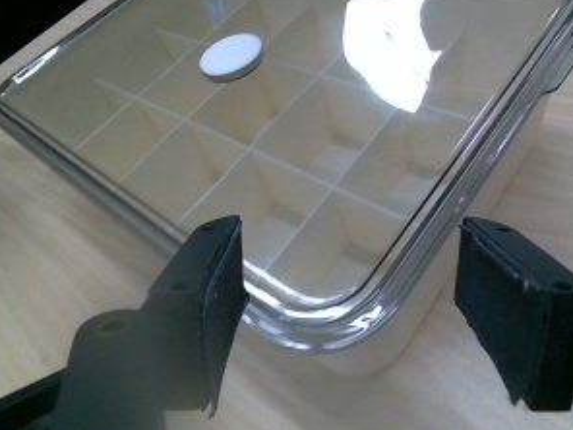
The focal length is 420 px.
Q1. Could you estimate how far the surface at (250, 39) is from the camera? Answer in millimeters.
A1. 224

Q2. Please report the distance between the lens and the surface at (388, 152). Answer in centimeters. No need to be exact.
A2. 22

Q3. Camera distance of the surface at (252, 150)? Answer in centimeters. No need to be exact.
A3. 22

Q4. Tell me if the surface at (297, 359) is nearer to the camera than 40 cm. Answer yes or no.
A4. yes

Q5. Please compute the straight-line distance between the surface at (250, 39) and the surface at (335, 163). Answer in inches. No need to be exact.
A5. 3

